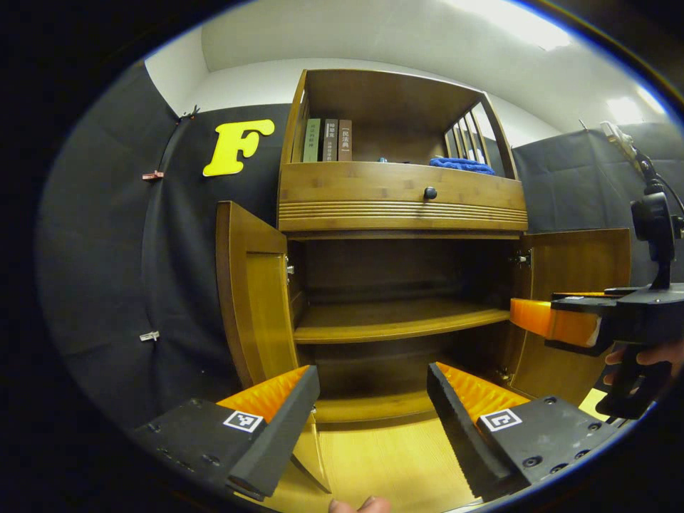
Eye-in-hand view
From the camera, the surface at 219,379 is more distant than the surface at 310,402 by 651 mm.
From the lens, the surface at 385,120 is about 750 mm away.
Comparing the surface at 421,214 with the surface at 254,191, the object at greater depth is the surface at 254,191.
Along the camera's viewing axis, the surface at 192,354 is 737 mm out.
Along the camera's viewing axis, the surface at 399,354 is 792 mm out.
